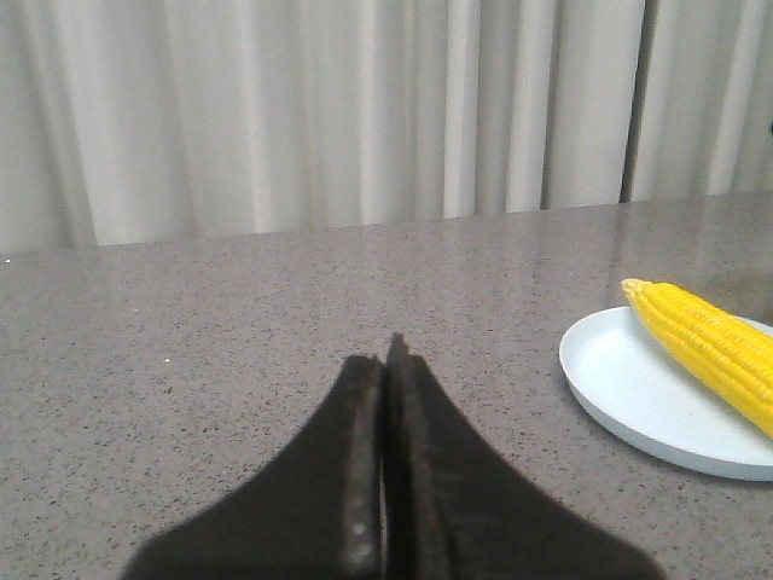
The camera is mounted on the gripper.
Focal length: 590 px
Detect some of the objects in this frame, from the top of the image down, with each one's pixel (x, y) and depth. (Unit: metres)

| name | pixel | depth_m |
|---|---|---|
| white curtain | [122, 121] | 0.652 |
| yellow corn cob | [727, 354] | 0.373 |
| white plate | [614, 367] | 0.434 |

